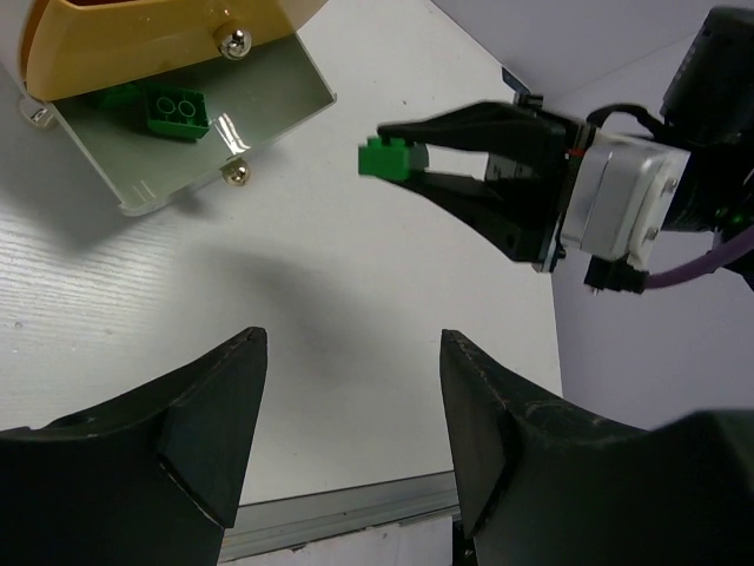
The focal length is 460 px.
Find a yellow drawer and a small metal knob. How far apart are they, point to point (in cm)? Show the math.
Yellow drawer: at (85, 46), depth ≈ 22.6 cm
Small metal knob: at (233, 40), depth ≈ 28.5 cm
Gap in the image plane ≈ 6.6 cm
Depth gap = 28.5 − 22.6 = 5.9 cm
Straight-line distance = √(gap in the image plane² + depth gap²) = √(6.6² + 5.9²) = 8.9 cm
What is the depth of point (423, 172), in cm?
29.7
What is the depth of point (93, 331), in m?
0.331
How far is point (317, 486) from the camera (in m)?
0.436
